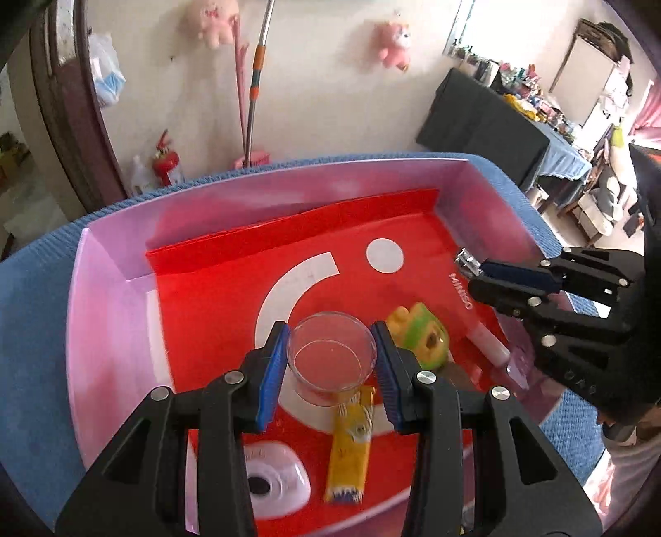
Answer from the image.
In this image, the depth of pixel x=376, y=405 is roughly 14.3 cm.
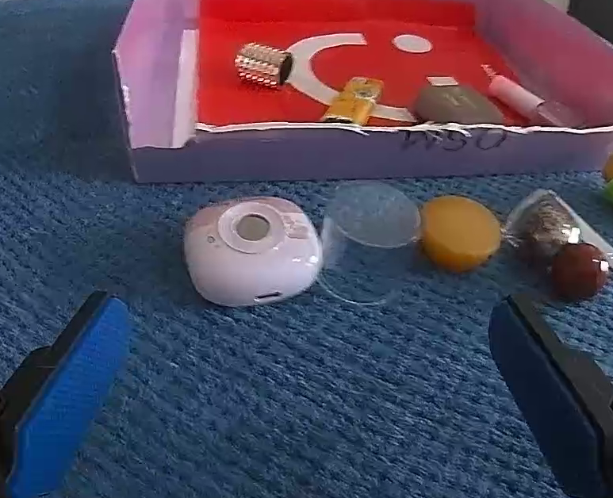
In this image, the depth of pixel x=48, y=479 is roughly 7.1 cm.
